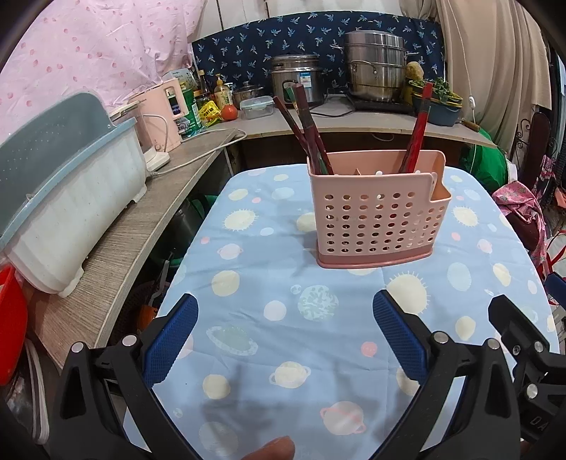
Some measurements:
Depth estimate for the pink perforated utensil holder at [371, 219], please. Approximately 23.7 cm.
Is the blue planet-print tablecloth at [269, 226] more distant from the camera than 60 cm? Nope.
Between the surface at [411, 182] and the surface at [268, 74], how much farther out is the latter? Around 82.3 cm deeper.
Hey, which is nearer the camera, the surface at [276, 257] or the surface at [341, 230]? That would be the surface at [341, 230].
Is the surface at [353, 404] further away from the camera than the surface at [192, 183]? Nope.
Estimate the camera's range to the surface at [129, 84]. Depth: 54.1 cm.
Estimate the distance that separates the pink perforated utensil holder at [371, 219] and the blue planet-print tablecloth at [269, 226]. Somewhere around 19.7 cm.
